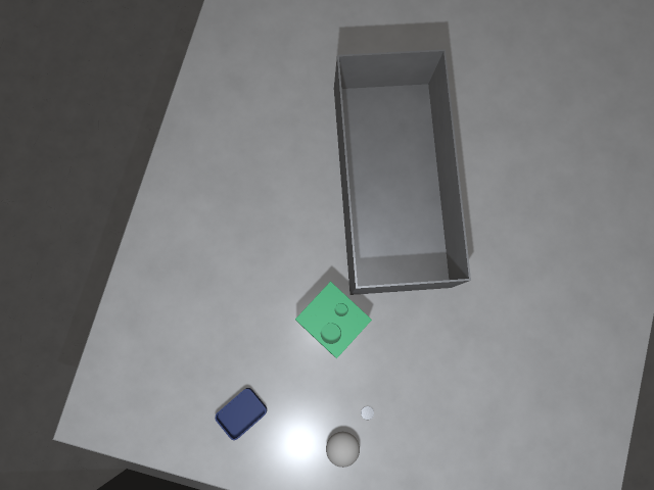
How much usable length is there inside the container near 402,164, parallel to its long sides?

15in

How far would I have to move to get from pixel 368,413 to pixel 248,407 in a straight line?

8in

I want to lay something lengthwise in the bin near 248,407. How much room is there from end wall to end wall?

3in

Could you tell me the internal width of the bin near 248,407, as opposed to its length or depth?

2in

